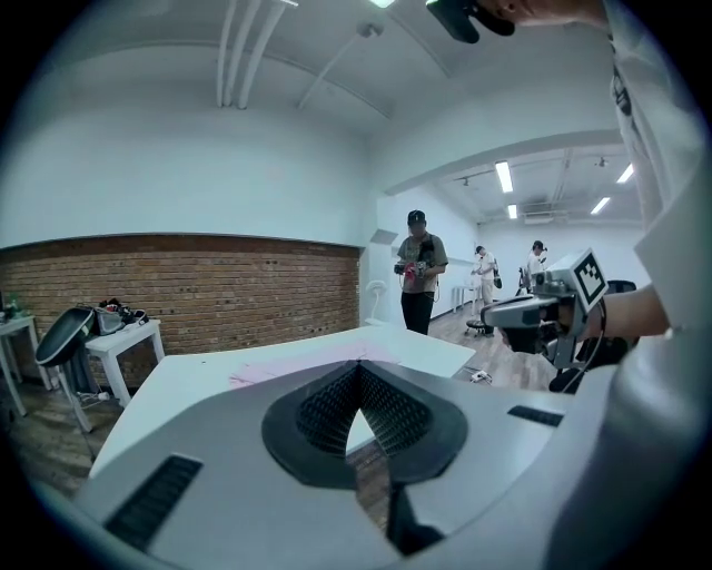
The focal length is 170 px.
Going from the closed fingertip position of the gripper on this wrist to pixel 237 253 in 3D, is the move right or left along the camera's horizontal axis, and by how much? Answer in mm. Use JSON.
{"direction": "left", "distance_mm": 1080}

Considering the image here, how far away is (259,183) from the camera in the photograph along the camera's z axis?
1.279m

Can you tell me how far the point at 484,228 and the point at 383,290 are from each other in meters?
6.308

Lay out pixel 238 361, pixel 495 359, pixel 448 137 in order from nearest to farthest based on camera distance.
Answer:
pixel 238 361 → pixel 448 137 → pixel 495 359

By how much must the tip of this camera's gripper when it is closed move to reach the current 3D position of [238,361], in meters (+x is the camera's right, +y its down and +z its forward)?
(-0.453, 0.248, 0.412)

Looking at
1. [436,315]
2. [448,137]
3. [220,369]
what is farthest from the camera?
[436,315]

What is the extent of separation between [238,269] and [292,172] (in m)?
1.085

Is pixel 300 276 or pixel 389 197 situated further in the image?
pixel 389 197

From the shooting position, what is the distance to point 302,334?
5.710ft

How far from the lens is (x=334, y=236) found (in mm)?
1818

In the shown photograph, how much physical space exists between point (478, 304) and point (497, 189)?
3250 mm

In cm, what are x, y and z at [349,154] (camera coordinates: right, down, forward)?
(-9.4, -165.4, 188.9)

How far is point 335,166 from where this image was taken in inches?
69.54

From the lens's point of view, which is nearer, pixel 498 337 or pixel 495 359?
pixel 495 359

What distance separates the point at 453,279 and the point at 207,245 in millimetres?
5048

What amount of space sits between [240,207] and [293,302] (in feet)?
3.357

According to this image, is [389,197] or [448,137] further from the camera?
[389,197]

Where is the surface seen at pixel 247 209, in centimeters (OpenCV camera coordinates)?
(-94.7, -61.7, 124.5)

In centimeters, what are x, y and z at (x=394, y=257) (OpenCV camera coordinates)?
(59.4, -37.4, 263.4)

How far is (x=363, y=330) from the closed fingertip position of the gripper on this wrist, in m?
0.868

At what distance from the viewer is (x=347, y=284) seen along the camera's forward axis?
210.7 cm

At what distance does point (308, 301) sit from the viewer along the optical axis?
1.782 meters

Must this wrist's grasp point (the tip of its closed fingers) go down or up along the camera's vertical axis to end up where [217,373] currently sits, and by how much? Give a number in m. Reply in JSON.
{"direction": "down", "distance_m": 0.255}

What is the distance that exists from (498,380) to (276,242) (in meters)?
2.699

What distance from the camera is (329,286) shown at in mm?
1946

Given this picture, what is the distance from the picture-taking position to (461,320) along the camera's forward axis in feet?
11.728

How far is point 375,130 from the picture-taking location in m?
1.924
